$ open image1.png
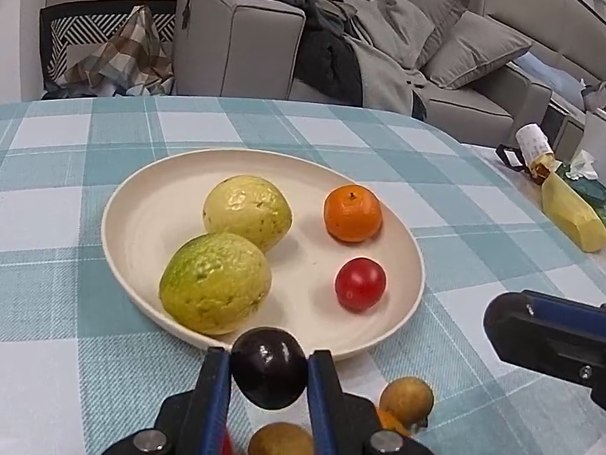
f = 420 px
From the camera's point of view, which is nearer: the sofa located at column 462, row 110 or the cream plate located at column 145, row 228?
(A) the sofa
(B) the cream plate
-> B
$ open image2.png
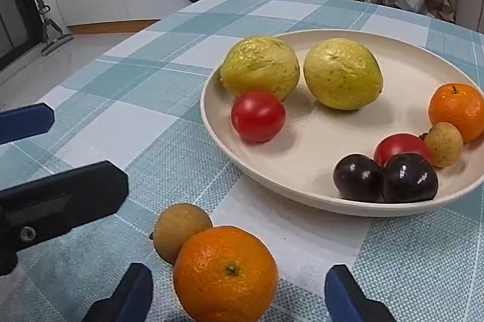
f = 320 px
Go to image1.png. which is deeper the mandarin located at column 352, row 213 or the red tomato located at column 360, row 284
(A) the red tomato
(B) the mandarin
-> B
